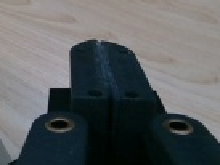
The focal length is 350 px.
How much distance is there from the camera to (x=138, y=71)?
0.303 feet

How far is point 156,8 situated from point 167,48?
49 mm

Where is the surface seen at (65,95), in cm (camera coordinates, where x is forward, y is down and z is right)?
(9.3, 0.3, -1.2)

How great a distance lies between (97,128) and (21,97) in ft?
0.540

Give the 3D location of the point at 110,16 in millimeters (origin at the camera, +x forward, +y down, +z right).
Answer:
(293, -56, -1)

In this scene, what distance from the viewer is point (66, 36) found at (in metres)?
0.276

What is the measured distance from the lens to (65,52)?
265 millimetres

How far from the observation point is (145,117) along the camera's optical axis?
0.080 m

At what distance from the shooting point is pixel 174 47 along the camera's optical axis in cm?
27.1

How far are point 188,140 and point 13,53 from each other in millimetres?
214

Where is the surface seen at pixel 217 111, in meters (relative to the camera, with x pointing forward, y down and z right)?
(0.234, 0.018, 0.068)

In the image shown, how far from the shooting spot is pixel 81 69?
9.4 cm

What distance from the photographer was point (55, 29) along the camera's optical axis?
281 mm

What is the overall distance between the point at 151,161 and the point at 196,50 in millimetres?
204

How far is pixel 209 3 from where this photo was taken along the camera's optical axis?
30.6cm

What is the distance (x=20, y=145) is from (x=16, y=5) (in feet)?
0.462

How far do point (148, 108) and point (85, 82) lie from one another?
17 millimetres

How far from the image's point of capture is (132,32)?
0.281m
